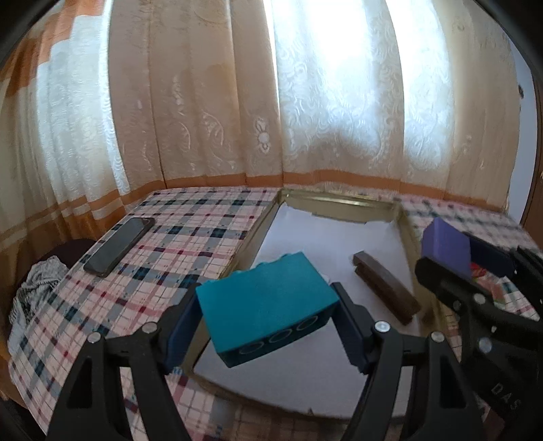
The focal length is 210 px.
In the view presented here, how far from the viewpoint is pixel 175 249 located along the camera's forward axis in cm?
29.0

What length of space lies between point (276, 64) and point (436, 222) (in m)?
0.368

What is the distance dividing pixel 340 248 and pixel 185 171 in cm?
40.7

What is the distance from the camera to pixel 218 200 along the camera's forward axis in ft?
1.390

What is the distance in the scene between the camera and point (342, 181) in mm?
447

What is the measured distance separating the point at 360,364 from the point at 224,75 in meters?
0.467

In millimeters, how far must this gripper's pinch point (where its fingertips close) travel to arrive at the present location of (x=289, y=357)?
74

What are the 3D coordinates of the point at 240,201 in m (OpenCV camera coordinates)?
(-0.051, -0.062, 0.415)

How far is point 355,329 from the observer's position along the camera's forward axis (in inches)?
2.90

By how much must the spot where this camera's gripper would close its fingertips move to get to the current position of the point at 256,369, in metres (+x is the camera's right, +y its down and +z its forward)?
(-0.007, 0.076, 0.011)

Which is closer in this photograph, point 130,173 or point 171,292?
point 171,292

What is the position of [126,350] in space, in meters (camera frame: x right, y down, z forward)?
(-0.057, 0.048, 0.060)

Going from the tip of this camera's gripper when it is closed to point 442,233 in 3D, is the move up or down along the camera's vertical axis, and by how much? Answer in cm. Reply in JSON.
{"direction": "up", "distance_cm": 3.4}

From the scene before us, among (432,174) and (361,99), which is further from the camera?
(432,174)

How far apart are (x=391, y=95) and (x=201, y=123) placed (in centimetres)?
40.3

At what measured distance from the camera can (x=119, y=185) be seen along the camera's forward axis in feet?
1.537

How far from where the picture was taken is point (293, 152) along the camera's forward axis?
1.327 ft

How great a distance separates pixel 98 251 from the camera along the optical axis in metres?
0.281

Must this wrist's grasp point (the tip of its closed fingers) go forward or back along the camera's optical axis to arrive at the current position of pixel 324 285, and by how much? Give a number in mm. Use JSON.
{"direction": "back", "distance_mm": 30}

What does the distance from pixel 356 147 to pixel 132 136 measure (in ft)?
1.741

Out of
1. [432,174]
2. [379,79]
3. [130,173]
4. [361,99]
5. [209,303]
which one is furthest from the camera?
[130,173]

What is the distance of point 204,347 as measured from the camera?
153mm

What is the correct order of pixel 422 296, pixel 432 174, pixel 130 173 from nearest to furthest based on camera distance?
1. pixel 422 296
2. pixel 432 174
3. pixel 130 173

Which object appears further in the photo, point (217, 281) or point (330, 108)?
point (330, 108)

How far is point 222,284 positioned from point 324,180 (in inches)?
16.42

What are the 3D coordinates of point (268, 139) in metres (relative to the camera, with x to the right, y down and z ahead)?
(0.007, -0.192, 0.402)

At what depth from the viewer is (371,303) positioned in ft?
0.609
